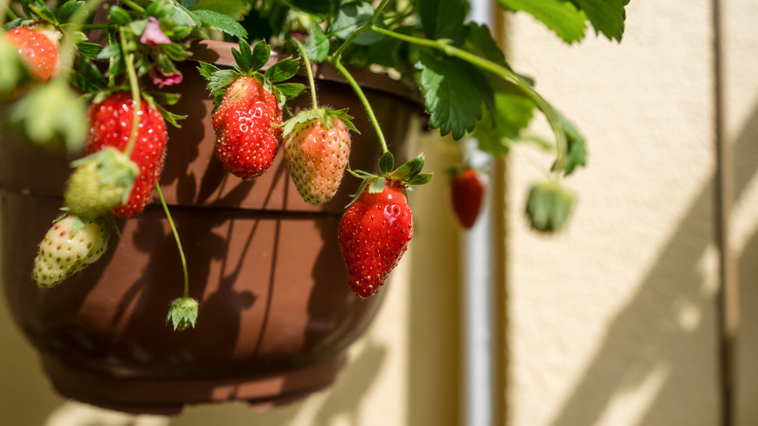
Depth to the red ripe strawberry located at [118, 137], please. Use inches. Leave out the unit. 8.8
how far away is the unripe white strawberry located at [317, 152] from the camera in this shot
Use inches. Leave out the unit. 9.8
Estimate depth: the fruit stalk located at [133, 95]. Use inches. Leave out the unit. 8.7
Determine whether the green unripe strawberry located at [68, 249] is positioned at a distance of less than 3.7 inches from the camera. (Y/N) N
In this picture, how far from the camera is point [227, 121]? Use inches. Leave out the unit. 9.6
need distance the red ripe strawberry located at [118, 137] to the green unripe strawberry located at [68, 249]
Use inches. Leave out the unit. 1.7
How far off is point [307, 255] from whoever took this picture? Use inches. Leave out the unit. 12.1
